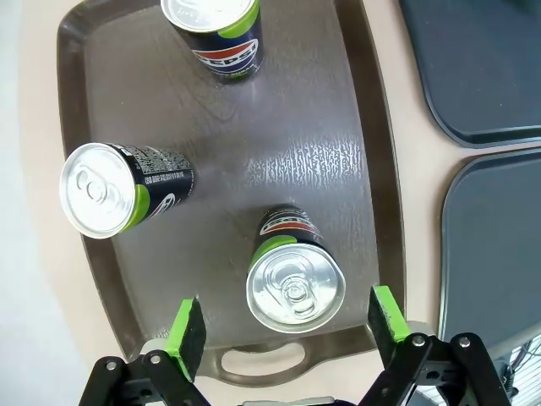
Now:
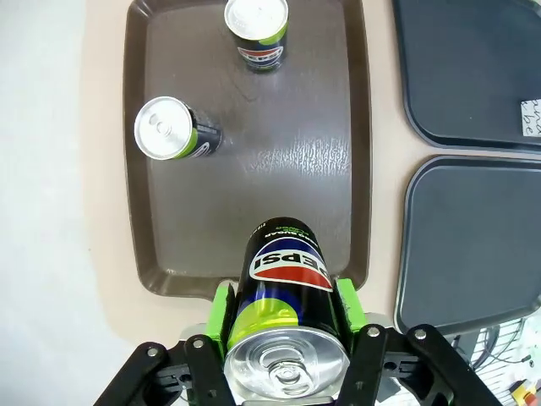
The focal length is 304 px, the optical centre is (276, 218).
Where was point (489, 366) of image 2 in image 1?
[528, 362]
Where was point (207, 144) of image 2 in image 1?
[171, 195]
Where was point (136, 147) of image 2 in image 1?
hidden
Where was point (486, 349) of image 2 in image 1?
[523, 348]
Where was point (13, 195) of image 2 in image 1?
out of view
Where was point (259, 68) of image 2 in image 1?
[229, 75]
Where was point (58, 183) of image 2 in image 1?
[18, 255]
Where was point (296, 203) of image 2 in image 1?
hidden
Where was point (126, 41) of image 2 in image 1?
[58, 71]
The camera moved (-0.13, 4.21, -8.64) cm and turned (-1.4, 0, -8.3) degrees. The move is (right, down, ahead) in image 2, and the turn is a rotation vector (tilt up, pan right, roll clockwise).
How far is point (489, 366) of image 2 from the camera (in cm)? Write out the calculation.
Same point in image 1: (528, 362)
Lens distortion: too large to triangulate
Depth: about 61.4 cm
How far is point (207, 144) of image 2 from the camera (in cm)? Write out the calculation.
Same point in image 1: (171, 195)
Lens distortion: small
With the camera's turn undone = (171, 195) rotated by (1.4, 0, 8.3) degrees = (176, 173)
Disparity in x = 176 - 207 = -31 px
Pixels from centre = 176 - 276 = -100 px
Depth = (focal length * move right - pixels from centre * move ahead) / disparity = (304 * (-0.13) - (-100) * (-8.64)) / (-31) = (-39.52 - 864) / (-31) = -903.52 / (-31) = 29.1 cm
